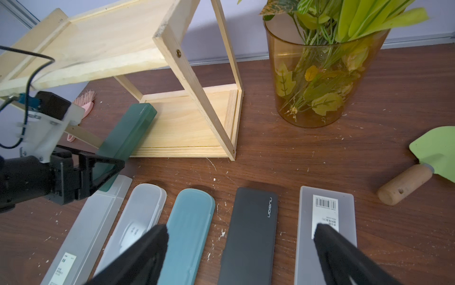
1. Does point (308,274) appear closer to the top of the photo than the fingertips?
No
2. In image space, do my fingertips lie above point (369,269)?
Yes
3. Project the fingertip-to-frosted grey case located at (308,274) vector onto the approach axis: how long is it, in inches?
1.9 inches
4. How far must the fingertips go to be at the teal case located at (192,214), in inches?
8.4 inches
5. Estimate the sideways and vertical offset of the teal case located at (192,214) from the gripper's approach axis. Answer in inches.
Left: 2.9 inches, then down: 5.7 inches
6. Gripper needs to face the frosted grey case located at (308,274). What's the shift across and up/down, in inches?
Right: 3.7 inches, then down: 5.5 inches
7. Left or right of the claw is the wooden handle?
Right
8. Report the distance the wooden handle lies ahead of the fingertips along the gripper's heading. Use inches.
3.9 inches
